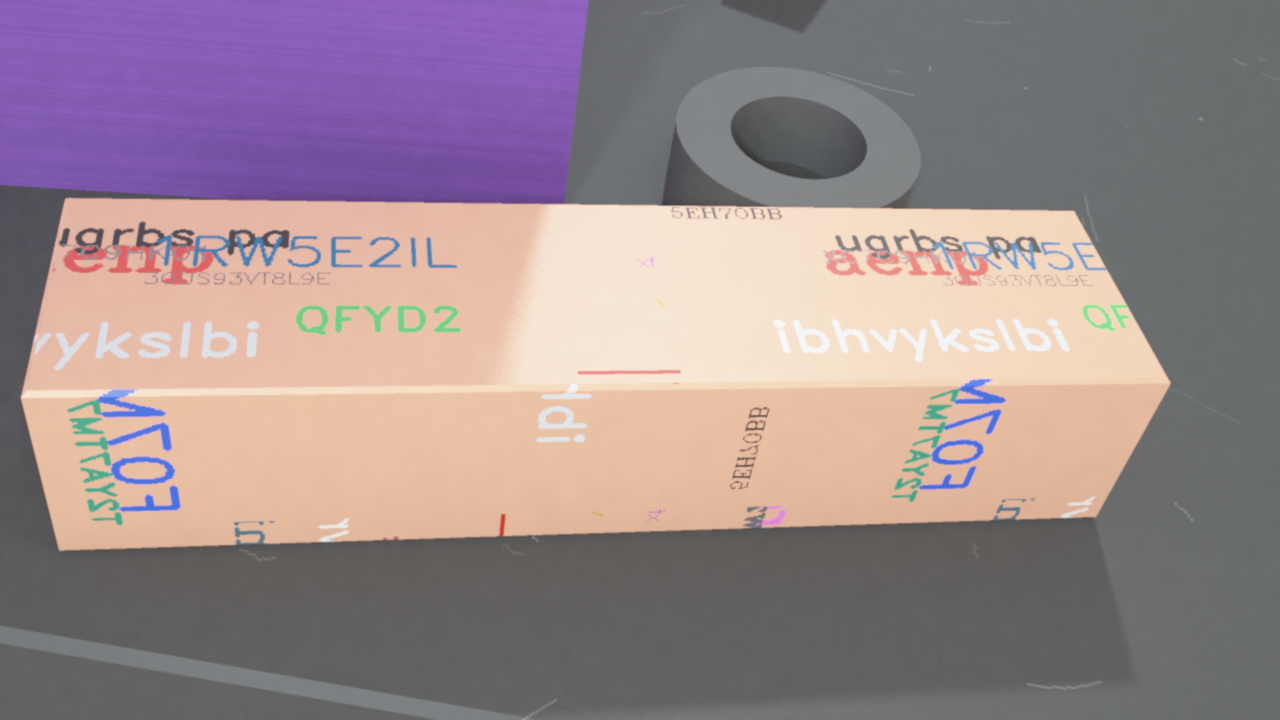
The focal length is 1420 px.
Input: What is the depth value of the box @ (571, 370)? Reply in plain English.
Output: The camera sees the box @ (571, 370) at a depth of 23.4 cm.
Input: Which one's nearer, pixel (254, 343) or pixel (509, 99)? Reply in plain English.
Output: When pixel (254, 343) and pixel (509, 99) are compared by distance to the camera, the closer is pixel (254, 343).
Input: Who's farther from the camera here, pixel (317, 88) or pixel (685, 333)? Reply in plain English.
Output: For pixel (317, 88) versus pixel (685, 333), the deeper object is pixel (317, 88).
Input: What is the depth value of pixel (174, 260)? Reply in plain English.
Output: The camera sees pixel (174, 260) at a depth of 24.0 cm.
